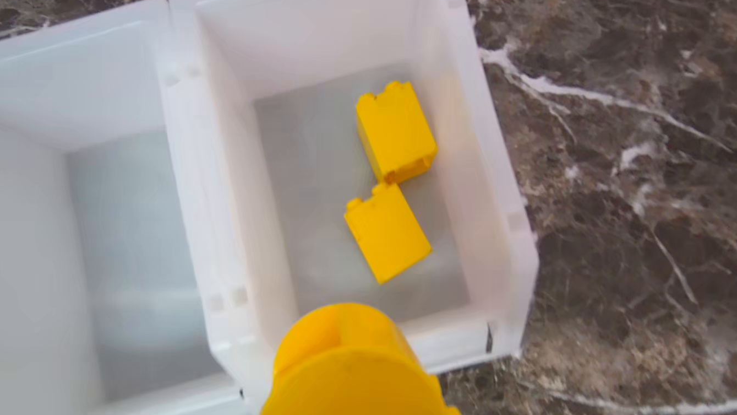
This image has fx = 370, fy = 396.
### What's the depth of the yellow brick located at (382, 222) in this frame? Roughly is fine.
20 cm

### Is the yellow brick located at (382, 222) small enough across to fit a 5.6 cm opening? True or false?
True

